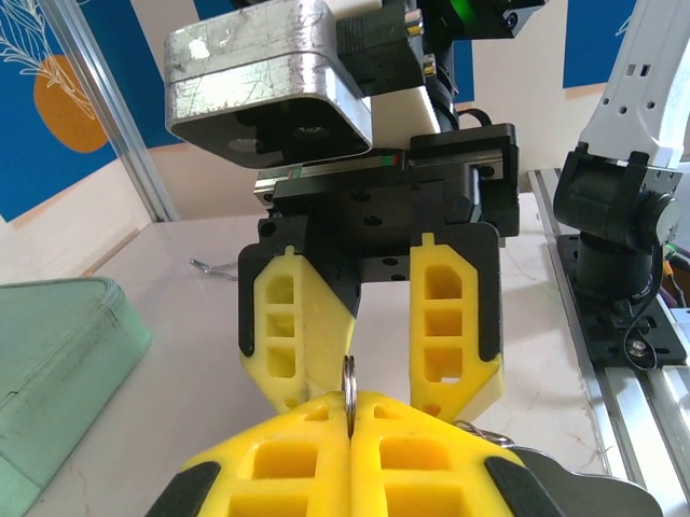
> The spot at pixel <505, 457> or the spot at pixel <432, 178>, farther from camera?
The spot at pixel <432, 178>.
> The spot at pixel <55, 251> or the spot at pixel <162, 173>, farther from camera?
The spot at pixel <162, 173>.
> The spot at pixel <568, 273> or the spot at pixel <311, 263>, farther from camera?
The spot at pixel <568, 273>.
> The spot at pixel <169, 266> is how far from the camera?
68cm.
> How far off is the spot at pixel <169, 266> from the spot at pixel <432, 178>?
62cm.
